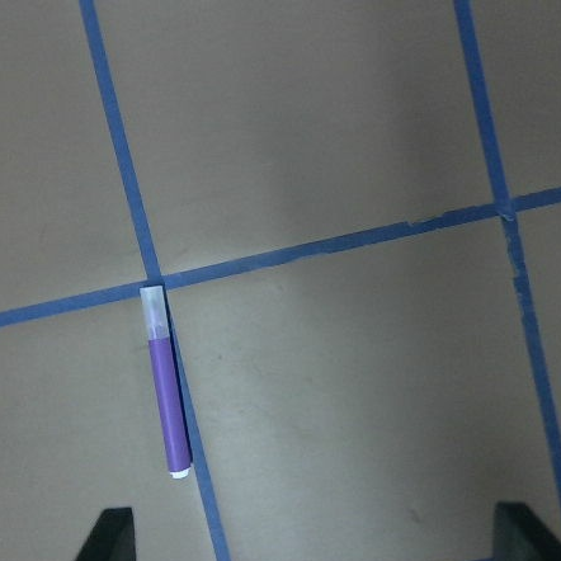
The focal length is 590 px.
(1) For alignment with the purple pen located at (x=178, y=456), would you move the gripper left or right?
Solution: Left
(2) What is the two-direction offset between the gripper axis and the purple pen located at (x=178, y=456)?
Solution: 7.4 cm left, 7.3 cm down
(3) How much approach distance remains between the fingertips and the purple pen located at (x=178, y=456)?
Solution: 23.8 cm
